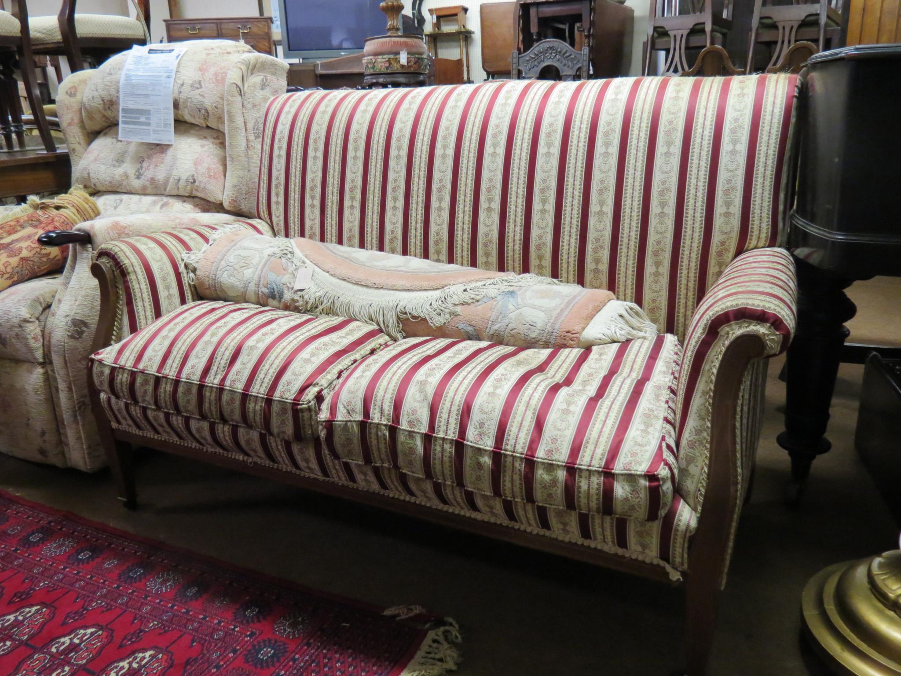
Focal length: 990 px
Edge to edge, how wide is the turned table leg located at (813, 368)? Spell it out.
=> Twelve centimetres.
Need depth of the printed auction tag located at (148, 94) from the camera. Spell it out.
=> Two hundred eighty-five centimetres.
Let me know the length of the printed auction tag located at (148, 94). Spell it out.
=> Twenty-eight centimetres.
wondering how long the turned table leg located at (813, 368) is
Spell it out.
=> Fifty-two centimetres.
